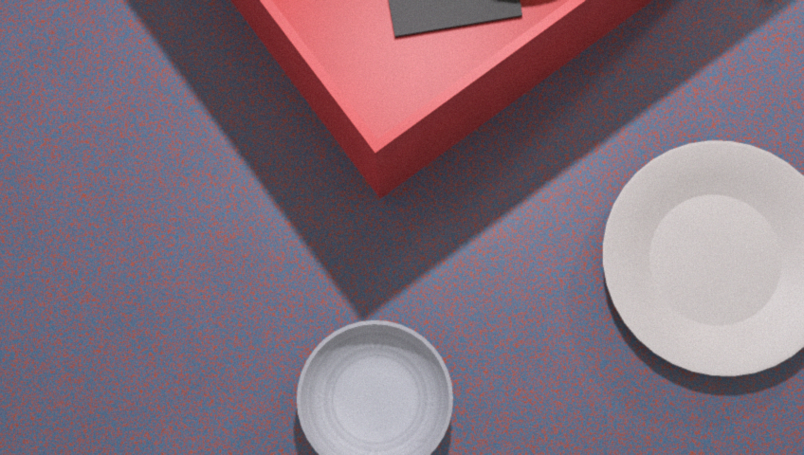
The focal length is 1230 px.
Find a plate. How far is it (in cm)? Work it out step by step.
Pixel: (711, 258)
Edges: (703, 141), (703, 373)
Size in pixels = 373 - 141 = 232 px
Real size ~ 17.9 cm
Distance from the camera = focal length * real size / size in pixels = 1230 * 17.9 / 232 = 94.9 cm
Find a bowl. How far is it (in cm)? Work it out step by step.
Pixel: (374, 392)
Edges: (298, 387), (451, 387)
Size in pixels = 451 - 298 = 153 px
Real size ~ 11.5 cm
Distance from the camera = focal length * real size / size in pixels = 1230 * 11.5 / 153 = 92.5 cm
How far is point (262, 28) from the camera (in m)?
0.930
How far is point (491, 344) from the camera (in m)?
0.958
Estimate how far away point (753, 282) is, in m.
0.961
